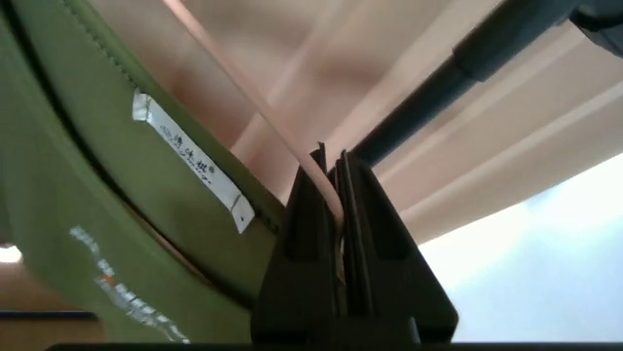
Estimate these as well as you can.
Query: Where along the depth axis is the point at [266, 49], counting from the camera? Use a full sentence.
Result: By my estimate, the point at [266, 49] is 405 millimetres from the camera.
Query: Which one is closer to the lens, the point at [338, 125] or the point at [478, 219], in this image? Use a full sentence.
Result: Of the point at [338, 125] and the point at [478, 219], the lower depth value goes to the point at [338, 125].
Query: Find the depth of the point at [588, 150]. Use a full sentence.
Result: The camera sees the point at [588, 150] at a depth of 671 millimetres.
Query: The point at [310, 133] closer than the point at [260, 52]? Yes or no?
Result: no
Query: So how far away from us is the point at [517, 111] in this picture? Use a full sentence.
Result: Along the camera's viewing axis, the point at [517, 111] is 599 millimetres out.
